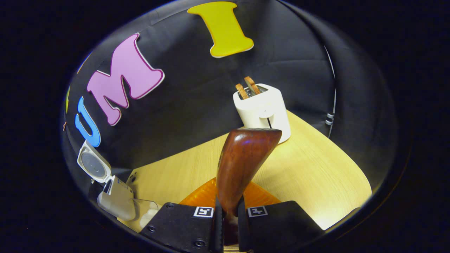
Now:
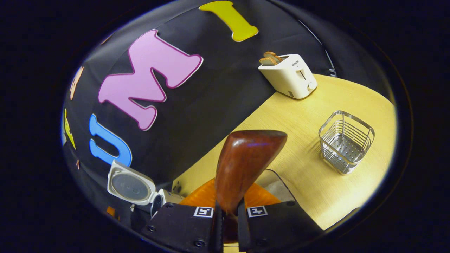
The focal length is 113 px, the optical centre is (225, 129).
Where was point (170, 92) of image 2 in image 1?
[133, 101]
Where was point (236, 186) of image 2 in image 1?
on the gripper
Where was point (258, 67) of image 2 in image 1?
[233, 93]
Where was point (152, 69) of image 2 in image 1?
[122, 76]
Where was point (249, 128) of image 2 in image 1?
[198, 154]
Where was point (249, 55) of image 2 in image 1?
[227, 76]
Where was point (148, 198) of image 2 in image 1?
[104, 178]
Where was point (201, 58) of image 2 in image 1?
[162, 74]
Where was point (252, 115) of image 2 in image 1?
[209, 142]
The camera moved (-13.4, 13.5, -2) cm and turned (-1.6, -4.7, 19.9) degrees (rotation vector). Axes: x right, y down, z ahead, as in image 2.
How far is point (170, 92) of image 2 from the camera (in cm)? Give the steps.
Same point in image 1: (133, 101)
Lens distortion: too large to triangulate
Estimated depth ≈ 32.6 cm
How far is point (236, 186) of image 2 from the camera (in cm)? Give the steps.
Same point in image 1: it moves with the camera, so can't triangulate
Estimated depth ≈ 6.7 cm
